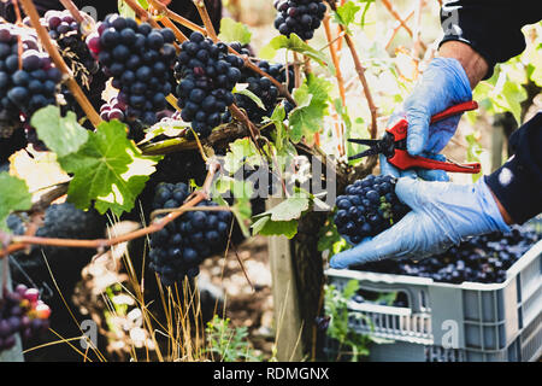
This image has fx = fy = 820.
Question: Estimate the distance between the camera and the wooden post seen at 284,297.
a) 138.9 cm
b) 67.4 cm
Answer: a

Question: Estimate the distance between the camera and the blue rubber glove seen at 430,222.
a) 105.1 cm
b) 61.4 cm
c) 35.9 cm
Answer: a

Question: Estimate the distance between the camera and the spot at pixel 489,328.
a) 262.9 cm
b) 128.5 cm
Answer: b

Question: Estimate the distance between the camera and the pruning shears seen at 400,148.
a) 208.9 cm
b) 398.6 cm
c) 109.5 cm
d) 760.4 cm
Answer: c

